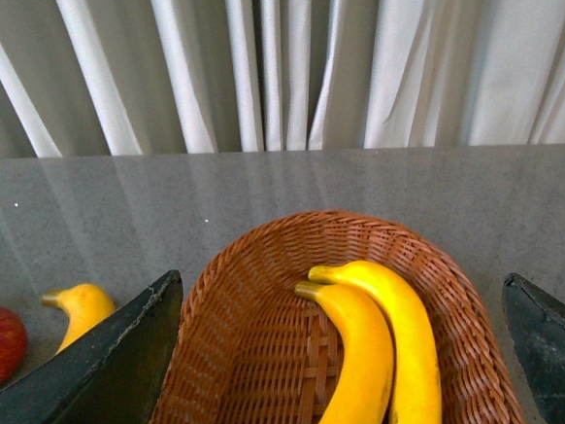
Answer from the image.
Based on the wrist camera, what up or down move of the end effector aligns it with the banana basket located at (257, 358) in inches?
8.4 down
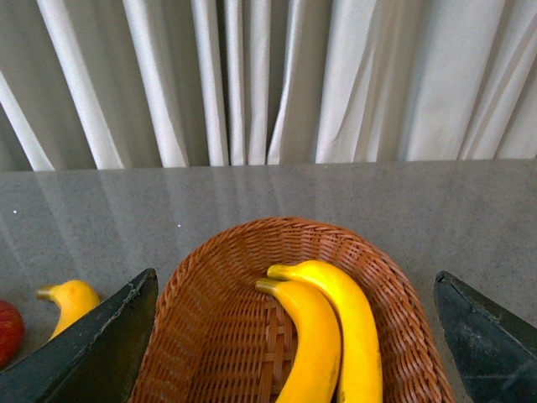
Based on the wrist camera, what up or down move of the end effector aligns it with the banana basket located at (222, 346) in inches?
8.5 down
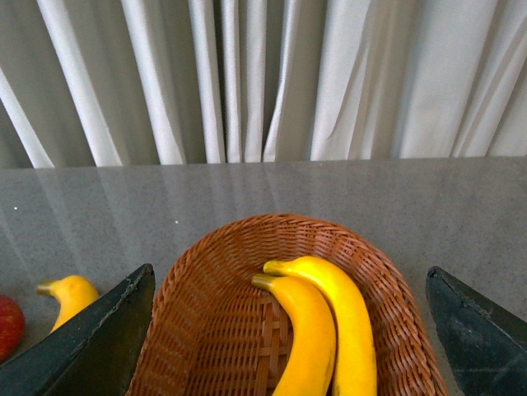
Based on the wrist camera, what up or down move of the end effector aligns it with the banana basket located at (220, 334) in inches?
8.4 down
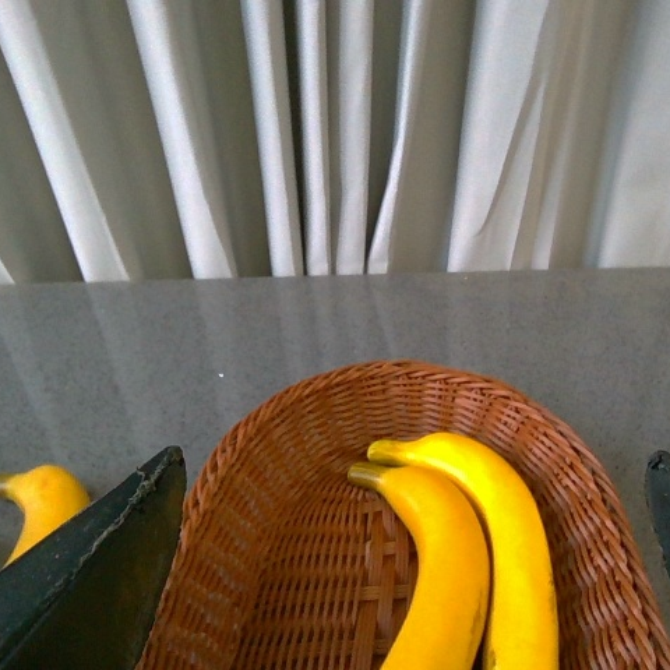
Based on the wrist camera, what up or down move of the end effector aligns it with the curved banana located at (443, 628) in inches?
6.6 down
